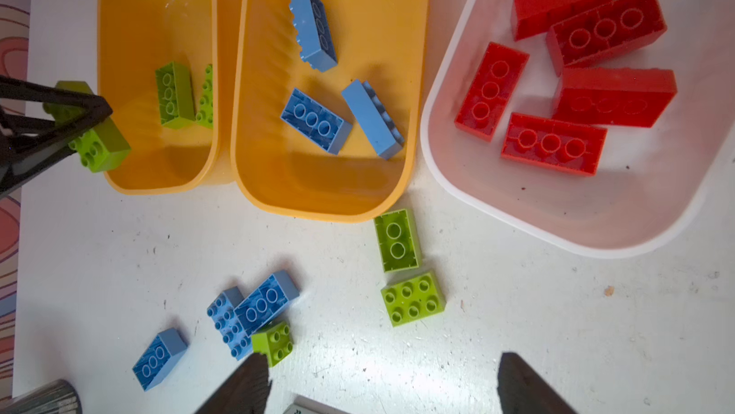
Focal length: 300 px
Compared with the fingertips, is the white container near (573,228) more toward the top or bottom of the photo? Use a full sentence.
The white container near (573,228) is nearer the top of the photo than the fingertips.
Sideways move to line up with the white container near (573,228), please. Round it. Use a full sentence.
Centering the tool tip on the white container near (573,228) calls for a sideways translation of 6 inches right.
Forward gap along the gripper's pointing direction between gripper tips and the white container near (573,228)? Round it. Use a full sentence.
The gripper's remaining advance to be level with the white container near (573,228) is 5 inches.
